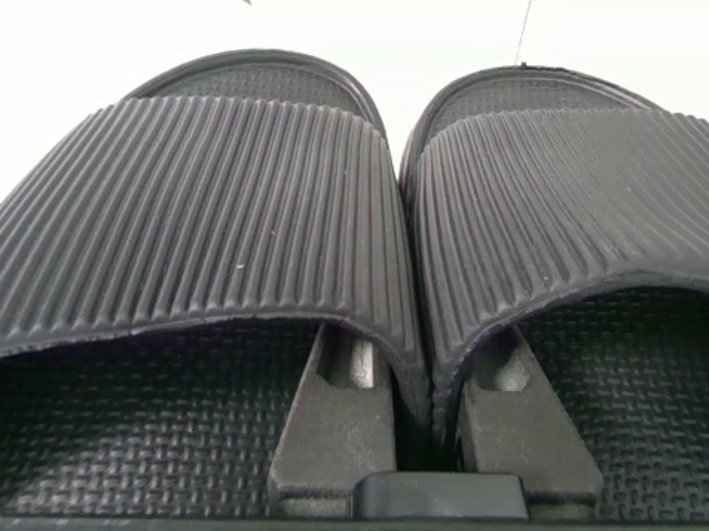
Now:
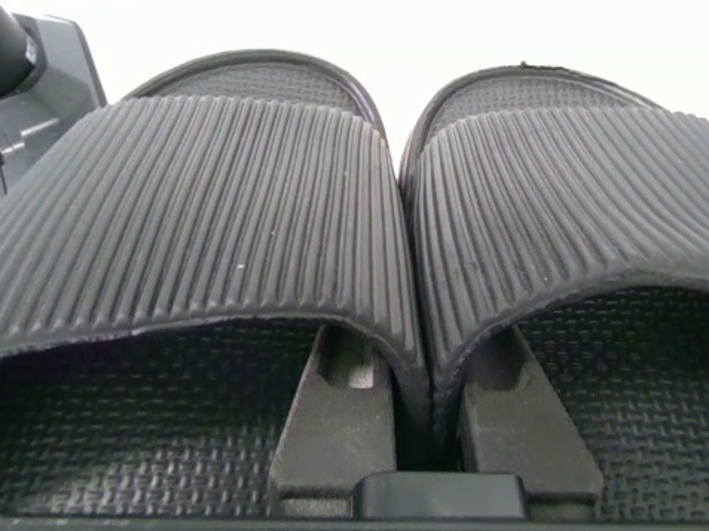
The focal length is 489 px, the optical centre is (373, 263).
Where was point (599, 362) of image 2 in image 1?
moved
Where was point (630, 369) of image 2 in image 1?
moved
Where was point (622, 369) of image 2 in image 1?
moved
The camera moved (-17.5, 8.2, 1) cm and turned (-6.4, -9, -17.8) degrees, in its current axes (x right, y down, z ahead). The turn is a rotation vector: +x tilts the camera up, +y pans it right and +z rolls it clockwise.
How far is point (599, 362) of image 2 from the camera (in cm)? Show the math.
Match in image 1: it moved, so can't triangulate
Depth by eye ≈ 10.0 cm
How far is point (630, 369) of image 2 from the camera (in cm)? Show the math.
Match in image 1: it moved, so can't triangulate
Depth by eye ≈ 9.9 cm
